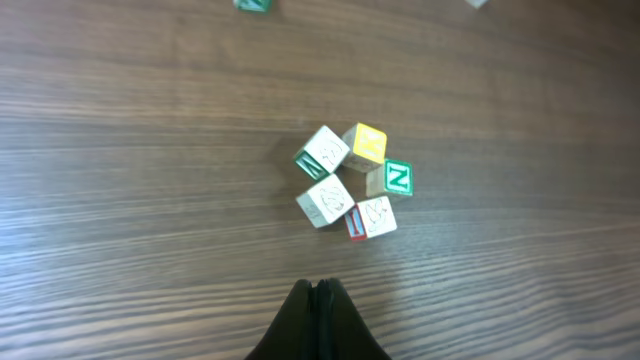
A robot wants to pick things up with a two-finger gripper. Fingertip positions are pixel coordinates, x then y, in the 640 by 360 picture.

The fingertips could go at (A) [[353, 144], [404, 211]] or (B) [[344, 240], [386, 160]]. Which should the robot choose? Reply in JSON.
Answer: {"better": "B", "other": "finger_hits_object"}

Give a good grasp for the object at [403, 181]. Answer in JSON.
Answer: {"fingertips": [[303, 239], [341, 176]]}

